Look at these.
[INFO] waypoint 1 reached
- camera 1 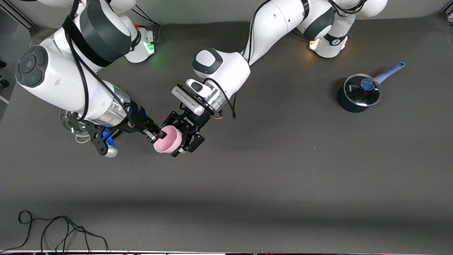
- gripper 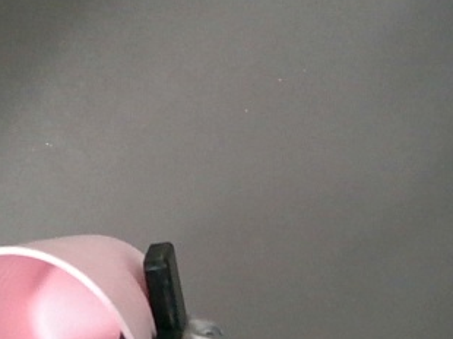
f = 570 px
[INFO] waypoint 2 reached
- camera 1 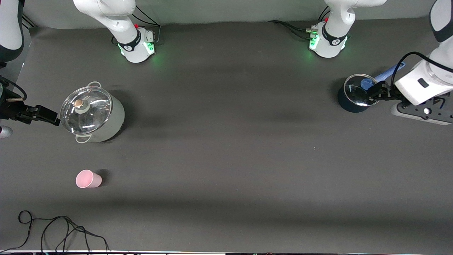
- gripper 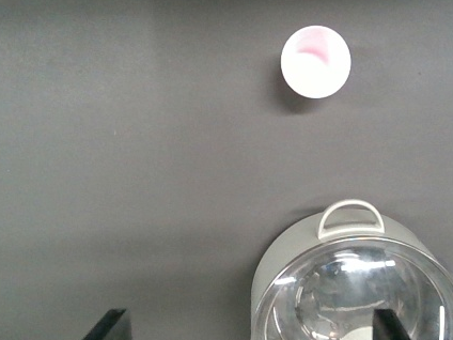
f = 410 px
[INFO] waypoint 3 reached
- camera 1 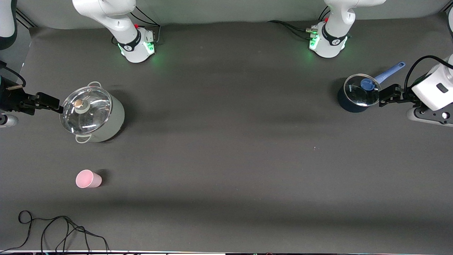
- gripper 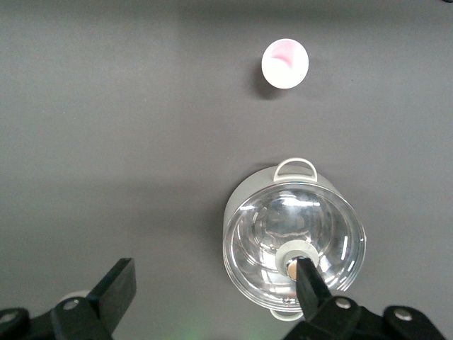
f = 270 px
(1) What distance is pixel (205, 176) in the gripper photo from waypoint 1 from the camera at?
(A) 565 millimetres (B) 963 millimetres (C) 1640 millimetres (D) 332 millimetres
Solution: A
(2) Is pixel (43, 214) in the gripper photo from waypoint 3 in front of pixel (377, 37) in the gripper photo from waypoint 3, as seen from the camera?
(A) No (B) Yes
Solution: A
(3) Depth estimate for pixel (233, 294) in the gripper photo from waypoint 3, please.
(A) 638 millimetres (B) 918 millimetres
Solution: A
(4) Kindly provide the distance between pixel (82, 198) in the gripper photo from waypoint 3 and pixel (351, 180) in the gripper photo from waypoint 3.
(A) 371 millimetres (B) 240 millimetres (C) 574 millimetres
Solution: C
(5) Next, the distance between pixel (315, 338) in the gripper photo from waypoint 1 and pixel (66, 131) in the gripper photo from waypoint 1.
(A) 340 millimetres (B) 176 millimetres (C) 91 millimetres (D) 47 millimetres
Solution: A
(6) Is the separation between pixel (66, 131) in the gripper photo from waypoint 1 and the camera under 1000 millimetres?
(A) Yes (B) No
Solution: A
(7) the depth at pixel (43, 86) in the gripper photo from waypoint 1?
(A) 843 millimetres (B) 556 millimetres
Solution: B
